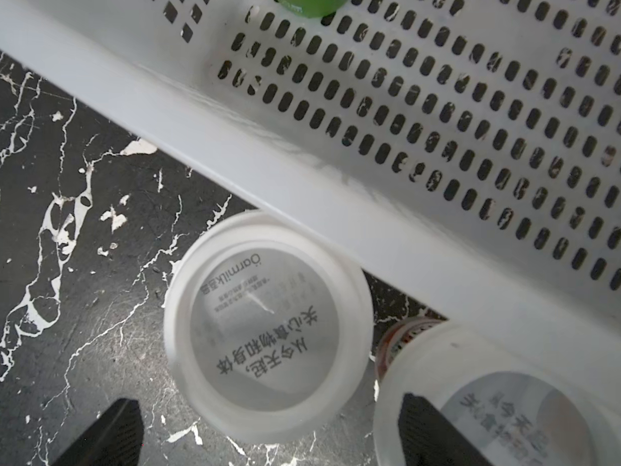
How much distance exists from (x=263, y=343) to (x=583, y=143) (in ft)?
0.595

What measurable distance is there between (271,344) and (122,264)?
0.117 m

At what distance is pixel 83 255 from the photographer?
18.0 centimetres

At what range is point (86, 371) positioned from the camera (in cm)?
17.9

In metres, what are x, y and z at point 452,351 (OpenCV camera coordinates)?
(0.043, 0.034, 0.111)

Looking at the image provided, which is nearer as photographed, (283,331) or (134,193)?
(283,331)

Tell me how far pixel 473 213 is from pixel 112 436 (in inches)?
6.80

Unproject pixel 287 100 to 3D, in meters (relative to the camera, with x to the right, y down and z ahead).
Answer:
(-0.014, -0.067, 0.182)

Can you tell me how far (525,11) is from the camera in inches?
7.23

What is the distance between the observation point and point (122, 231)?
0.594 feet

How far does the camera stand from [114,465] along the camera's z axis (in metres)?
0.072

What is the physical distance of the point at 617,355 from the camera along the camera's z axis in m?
0.080

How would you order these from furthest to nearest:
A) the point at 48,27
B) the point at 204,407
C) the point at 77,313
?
the point at 77,313 → the point at 204,407 → the point at 48,27

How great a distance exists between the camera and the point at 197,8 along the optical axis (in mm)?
161

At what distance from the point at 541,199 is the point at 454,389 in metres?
0.117

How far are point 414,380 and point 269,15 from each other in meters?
0.178

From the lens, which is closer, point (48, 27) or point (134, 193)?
point (48, 27)

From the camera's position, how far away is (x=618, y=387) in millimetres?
79

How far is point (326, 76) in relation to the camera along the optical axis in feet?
0.585

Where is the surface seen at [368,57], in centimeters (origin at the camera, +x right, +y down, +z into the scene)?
(2.9, -8.6, 17.9)

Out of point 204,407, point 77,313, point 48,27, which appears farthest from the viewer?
point 77,313

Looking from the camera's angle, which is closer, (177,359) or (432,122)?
(177,359)
